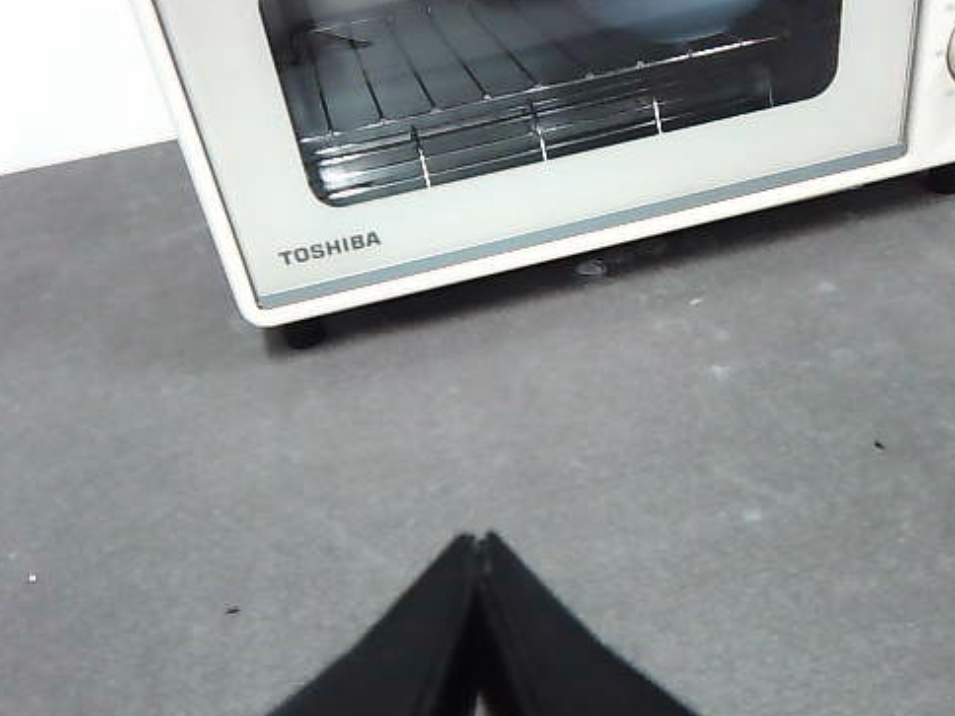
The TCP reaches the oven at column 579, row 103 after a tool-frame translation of 0.040 m right, 0.050 m up and 0.266 m forward.
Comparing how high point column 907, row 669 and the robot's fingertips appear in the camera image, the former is lower.
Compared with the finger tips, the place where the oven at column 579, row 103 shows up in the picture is higher.
